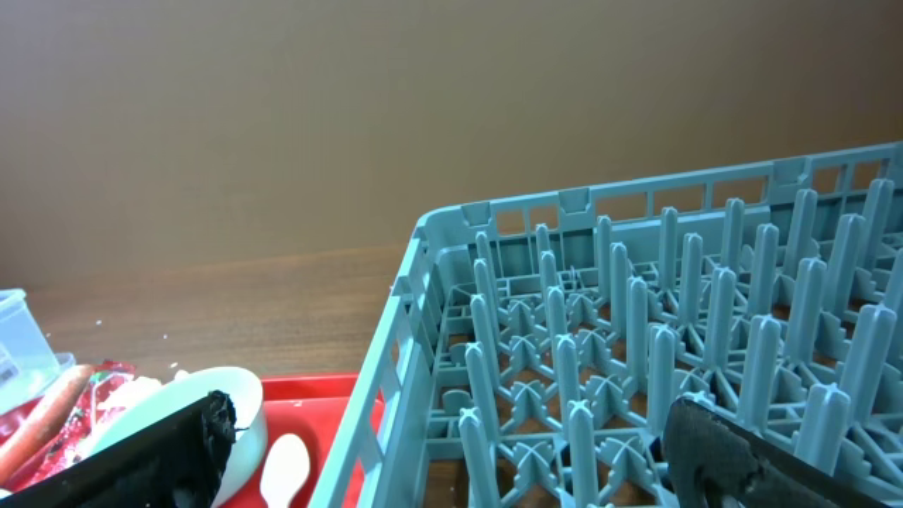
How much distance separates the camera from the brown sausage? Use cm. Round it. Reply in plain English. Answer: The distance between the lens and the brown sausage is 38 centimeters.
